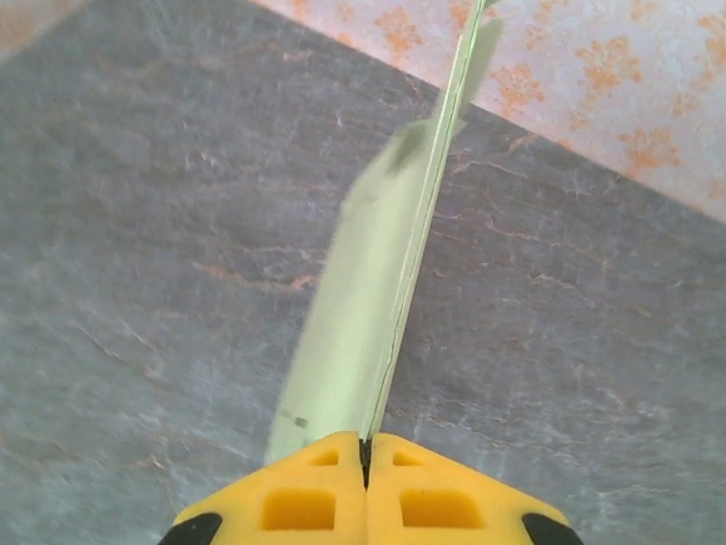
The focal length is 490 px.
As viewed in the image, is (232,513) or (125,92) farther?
(125,92)

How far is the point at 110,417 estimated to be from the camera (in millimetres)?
386

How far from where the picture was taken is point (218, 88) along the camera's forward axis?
0.54 meters

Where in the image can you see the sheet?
(378,316)

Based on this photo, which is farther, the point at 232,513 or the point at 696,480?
the point at 696,480

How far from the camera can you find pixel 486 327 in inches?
16.55

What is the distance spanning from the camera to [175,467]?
1.213 feet

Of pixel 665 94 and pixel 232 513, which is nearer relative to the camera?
pixel 232 513

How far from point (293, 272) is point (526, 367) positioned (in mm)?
217

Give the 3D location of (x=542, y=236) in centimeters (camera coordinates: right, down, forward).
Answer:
(17.0, -3.4, 46.0)

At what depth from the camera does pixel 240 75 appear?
55.2 centimetres

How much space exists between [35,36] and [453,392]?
0.62 meters

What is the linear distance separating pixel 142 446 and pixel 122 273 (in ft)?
0.51

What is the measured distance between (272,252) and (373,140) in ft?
0.53

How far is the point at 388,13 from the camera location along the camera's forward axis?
517mm

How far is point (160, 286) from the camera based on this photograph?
43.7cm

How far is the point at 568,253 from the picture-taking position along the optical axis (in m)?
0.45

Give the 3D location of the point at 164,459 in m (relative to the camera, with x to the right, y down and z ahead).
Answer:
(-0.151, 0.142, 0.373)
